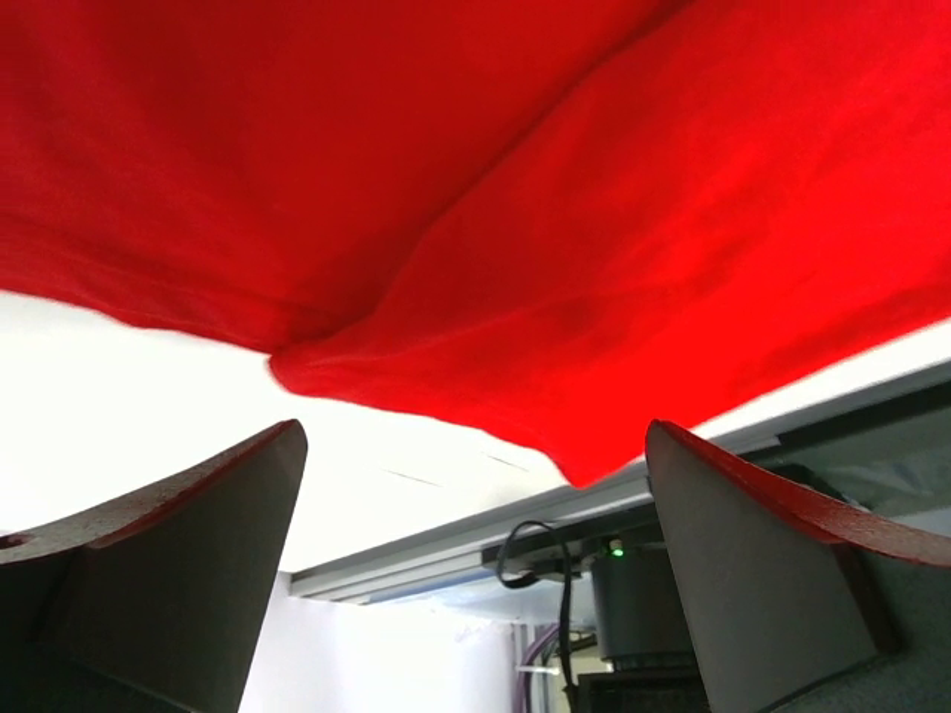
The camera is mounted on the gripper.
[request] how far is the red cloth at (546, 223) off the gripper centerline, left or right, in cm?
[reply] 1.6 cm to the right
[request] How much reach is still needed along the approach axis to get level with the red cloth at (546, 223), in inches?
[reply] 0.7 in
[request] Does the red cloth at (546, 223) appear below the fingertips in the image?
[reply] no
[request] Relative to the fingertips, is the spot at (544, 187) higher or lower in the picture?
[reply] higher
